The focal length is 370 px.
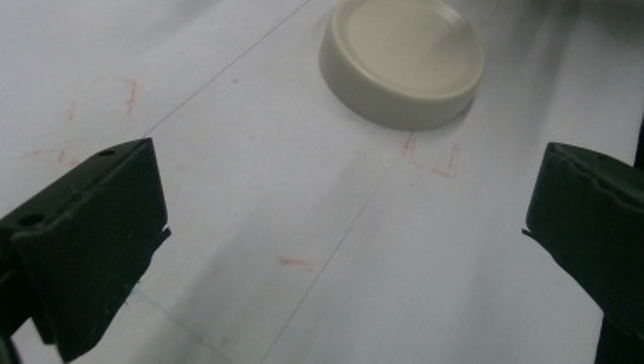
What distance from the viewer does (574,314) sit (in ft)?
0.489

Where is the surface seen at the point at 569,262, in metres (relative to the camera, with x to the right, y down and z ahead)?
(0.052, 0.017, 0.075)

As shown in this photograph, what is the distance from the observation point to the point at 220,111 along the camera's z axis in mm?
165

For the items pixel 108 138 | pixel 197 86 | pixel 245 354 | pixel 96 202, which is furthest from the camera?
pixel 197 86

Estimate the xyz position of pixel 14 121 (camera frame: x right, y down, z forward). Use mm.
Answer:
(-123, -24, 145)

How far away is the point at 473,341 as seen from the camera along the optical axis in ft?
0.447

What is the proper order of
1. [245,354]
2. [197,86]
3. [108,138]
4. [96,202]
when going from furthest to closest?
[197,86] > [108,138] > [245,354] > [96,202]

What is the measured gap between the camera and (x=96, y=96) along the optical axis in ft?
0.516

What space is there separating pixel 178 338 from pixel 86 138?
89mm

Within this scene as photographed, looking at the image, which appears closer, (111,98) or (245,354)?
(245,354)

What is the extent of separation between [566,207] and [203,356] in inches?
4.44

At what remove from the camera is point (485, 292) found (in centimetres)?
14.7

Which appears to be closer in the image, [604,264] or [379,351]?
[604,264]

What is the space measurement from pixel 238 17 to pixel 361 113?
85 mm

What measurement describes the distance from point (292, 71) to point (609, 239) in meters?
0.151

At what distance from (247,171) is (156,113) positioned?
0.048 meters

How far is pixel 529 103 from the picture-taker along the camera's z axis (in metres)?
0.204

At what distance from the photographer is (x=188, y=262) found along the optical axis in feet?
0.433

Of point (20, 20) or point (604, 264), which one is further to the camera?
point (20, 20)

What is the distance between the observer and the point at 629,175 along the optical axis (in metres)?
0.069

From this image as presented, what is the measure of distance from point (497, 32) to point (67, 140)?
9.47 inches

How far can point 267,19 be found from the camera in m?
0.197

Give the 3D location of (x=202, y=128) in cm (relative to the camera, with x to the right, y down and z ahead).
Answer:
(-5.2, -2.3, 15.9)
